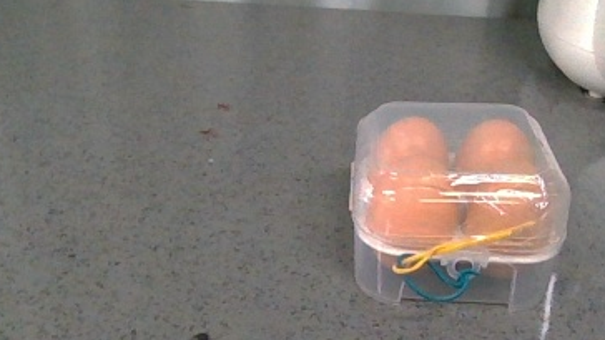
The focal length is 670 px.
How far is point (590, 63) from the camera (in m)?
0.521
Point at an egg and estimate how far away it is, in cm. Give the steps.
Position in the image: (409, 138)
Opposite edges: (376, 142), (446, 142)
Apparent span = 446 − 376 = 70 px
Actual span ≈ 3.6 cm
Depth = focal length × actual span / apparent span = 670 × 3.6 / 70 = 34.5 cm
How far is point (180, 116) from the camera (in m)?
0.486
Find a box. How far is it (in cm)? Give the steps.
Position in the image: (461, 193)
Opposite edges: (352, 198), (567, 210)
Apparent span = √((567 − 352)² + (210 − 198)²) = 215 px
Actual span ≈ 10.0 cm
Depth = focal length × actual span / apparent span = 670 × 10.0 / 215 = 31.2 cm
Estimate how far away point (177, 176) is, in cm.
41.2
